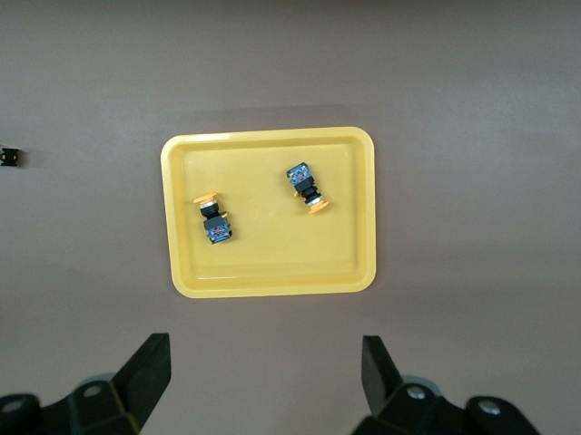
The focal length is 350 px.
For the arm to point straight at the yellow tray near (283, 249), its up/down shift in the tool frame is 4 cm down.
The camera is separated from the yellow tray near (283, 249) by 60 cm.
